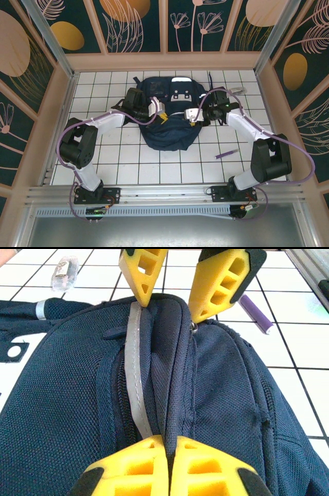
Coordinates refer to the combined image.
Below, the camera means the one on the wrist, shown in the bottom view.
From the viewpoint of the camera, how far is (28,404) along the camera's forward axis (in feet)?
0.481

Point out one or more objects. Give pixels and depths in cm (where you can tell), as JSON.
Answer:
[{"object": "purple pen", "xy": [255, 313], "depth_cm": 34.6}, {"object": "small clear packet", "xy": [65, 272]}]

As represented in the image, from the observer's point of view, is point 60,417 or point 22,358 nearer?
point 60,417

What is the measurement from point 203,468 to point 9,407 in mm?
150

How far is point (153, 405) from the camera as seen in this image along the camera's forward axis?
10.5cm

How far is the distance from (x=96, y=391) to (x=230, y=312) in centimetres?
30.6

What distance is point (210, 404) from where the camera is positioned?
0.113 meters

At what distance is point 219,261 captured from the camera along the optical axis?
0.480 ft

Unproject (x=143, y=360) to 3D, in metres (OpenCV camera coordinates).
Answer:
(-0.011, -0.008, 0.116)

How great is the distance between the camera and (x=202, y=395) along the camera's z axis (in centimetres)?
11.7

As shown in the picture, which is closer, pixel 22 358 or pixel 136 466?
pixel 136 466

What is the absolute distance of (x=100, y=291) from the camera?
1.359 feet

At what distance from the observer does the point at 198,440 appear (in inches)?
4.03

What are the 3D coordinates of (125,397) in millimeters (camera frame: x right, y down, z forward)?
(-23, 14, 122)

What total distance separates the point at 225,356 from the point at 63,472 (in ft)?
0.403

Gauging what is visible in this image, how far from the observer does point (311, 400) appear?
252 mm

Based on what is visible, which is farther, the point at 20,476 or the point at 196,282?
the point at 196,282

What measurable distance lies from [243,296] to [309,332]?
4.97 inches
